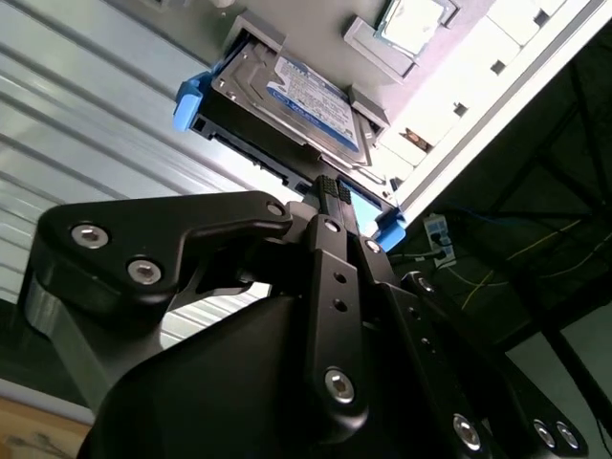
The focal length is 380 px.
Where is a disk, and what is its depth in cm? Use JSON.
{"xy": [306, 91], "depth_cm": 22.6}
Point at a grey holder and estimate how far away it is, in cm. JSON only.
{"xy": [368, 43], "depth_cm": 26.8}
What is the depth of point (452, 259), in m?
1.381
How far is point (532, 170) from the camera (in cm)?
116.9
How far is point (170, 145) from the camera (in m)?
0.333
